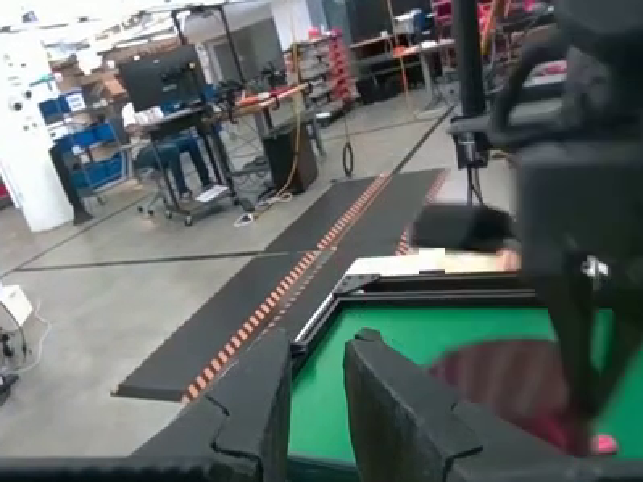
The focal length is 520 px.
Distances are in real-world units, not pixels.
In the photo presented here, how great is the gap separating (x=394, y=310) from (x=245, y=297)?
215.9cm

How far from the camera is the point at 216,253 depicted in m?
3.66

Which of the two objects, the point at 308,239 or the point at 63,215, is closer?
the point at 308,239

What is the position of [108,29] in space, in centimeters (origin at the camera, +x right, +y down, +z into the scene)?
(-231.1, -229.2, 550.9)

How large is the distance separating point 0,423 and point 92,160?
139.98 inches

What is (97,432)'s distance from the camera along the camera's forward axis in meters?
2.03

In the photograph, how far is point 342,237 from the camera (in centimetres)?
330.5

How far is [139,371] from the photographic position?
7.860ft

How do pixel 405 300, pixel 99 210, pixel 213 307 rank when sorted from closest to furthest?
1. pixel 405 300
2. pixel 213 307
3. pixel 99 210

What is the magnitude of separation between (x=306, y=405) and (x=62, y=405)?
7.040 feet

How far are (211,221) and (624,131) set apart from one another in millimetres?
4352

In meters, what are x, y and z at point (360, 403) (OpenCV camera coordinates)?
(0.006, 0.028, 0.089)

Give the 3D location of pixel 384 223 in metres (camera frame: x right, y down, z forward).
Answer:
(0.386, -0.110, 3.366)

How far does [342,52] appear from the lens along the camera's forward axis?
5699mm

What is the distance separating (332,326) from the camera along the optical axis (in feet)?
2.49

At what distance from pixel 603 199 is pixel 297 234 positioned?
11.106 feet

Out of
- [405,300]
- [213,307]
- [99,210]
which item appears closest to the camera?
[405,300]

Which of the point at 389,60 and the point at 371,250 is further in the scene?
the point at 389,60

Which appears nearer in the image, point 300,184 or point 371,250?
point 371,250

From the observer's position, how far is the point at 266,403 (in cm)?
7.0

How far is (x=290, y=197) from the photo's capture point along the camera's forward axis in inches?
176.25

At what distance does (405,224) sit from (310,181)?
150.1cm

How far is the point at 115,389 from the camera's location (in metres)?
2.31
